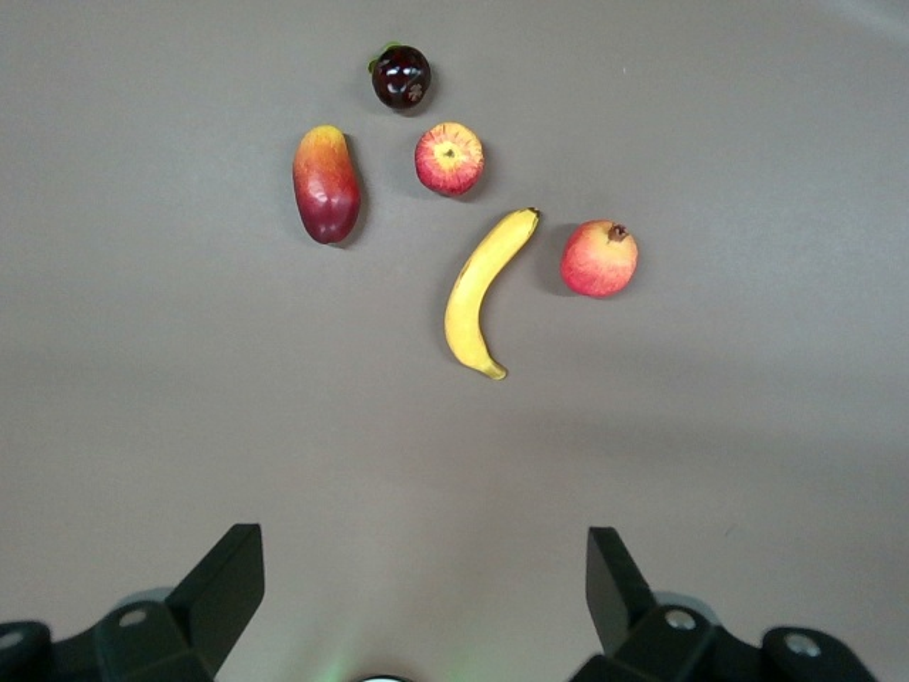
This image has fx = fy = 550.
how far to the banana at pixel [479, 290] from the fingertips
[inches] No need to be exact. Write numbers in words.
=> Eighteen inches
